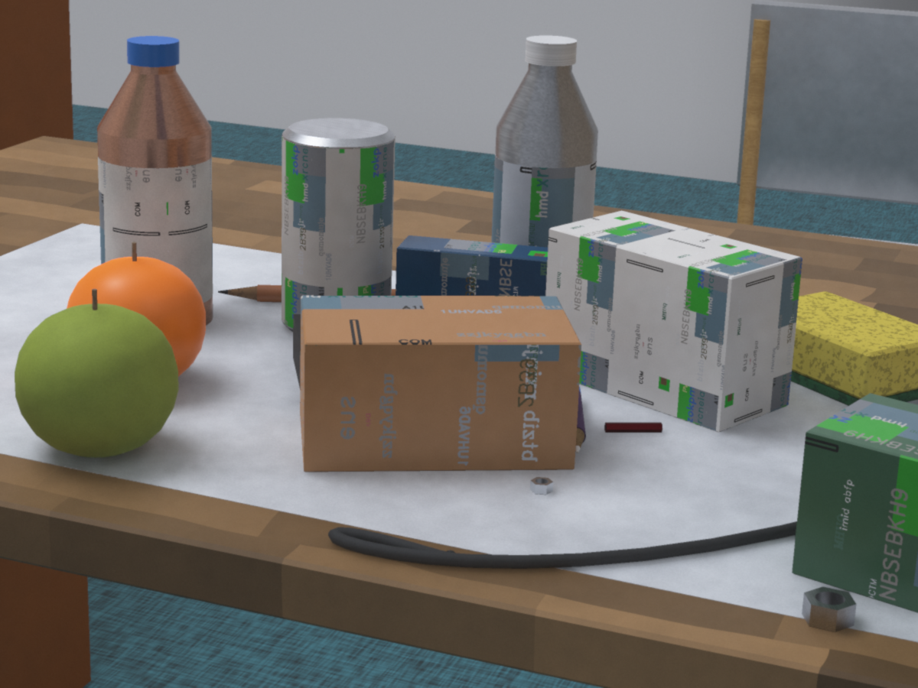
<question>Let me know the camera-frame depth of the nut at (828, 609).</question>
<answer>Roughly 30.3 in.</answer>
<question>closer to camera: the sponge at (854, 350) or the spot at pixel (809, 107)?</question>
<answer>the sponge at (854, 350)</answer>
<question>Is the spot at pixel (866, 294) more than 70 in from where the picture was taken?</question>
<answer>Nope</answer>
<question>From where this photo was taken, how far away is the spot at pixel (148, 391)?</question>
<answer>Roughly 35.3 in.</answer>
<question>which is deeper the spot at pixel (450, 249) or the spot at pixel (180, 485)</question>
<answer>Farther: the spot at pixel (450, 249)</answer>
